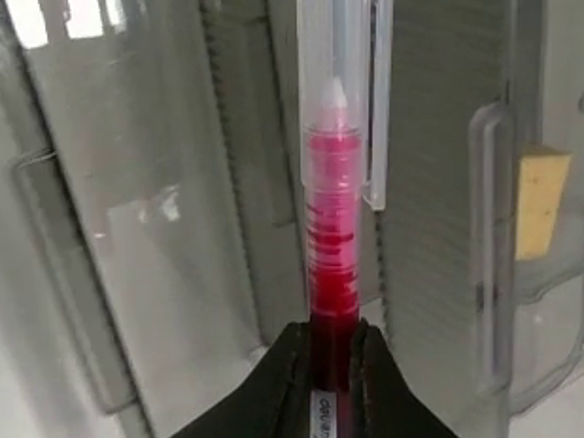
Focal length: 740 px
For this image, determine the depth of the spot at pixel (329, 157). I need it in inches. 4.9in.
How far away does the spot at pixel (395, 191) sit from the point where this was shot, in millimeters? 182mm.
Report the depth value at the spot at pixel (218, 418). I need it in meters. 0.092m.
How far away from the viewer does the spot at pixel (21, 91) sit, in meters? 0.252m.
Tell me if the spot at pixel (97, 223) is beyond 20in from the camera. Nope.
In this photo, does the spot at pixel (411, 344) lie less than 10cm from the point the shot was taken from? Nope.
